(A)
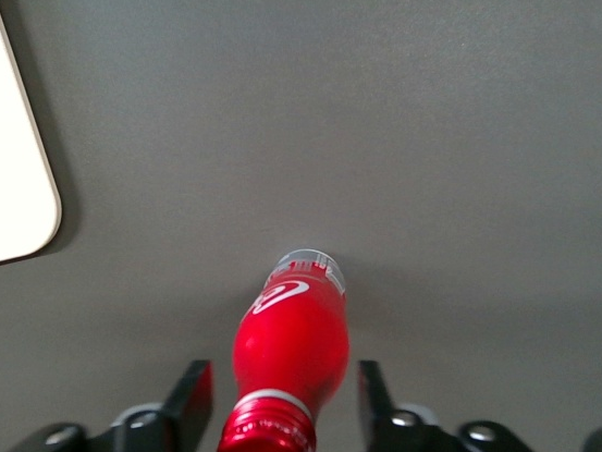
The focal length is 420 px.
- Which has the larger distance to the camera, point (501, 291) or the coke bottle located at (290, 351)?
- Point (501, 291).
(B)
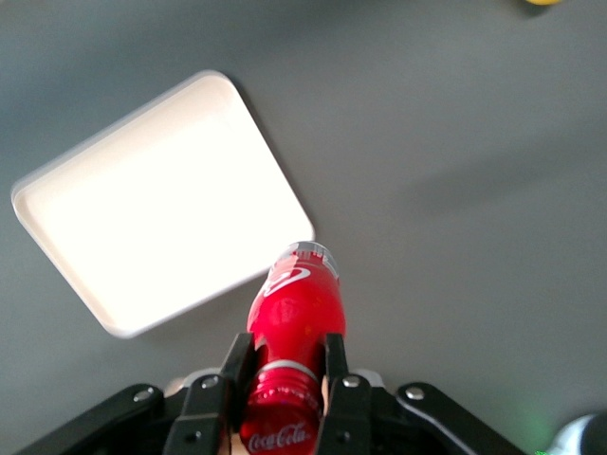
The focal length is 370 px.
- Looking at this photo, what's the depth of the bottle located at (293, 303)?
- Approx. 15.5 cm.
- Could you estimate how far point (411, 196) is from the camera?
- Approx. 49.5 cm.
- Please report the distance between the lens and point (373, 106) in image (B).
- Approx. 46.2 cm.
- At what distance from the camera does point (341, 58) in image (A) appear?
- Approx. 26.8 cm.
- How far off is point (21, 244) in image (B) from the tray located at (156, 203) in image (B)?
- Approx. 22.2 cm.
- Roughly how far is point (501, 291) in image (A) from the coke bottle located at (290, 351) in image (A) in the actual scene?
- Approx. 19.6 cm.
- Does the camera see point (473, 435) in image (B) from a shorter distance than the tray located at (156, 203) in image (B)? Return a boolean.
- True
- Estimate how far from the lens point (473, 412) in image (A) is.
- Approx. 29.5 cm.
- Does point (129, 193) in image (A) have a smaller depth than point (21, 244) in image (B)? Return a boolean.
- True
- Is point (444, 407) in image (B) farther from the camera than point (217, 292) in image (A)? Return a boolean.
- False
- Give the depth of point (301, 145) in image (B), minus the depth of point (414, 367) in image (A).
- 18.6 cm.
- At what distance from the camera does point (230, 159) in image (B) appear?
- Approx. 48.5 cm.
